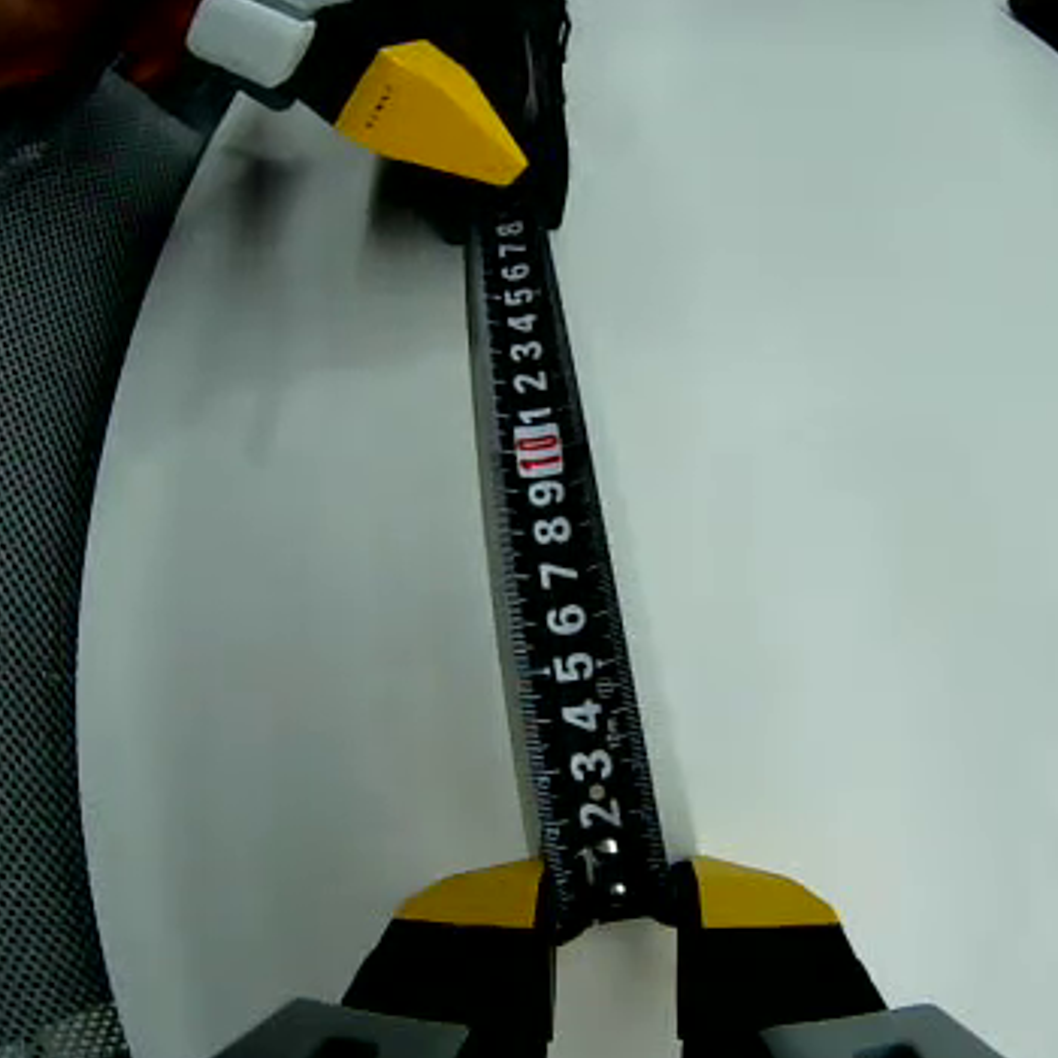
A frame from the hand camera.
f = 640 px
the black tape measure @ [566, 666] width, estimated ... 2.3 centimeters
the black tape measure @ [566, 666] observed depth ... 12.0 centimeters
